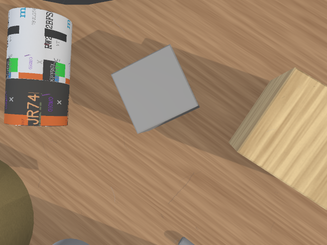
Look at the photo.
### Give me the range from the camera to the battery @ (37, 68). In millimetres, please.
I'd say 135 mm.

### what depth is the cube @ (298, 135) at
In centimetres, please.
10.5 cm.

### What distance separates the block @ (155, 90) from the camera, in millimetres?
Close to 128 mm.

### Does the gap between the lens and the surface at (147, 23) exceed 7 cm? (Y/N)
Y

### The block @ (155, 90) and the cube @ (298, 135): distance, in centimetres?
Straight line: 6.7 cm.

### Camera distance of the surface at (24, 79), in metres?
About 0.134 m.

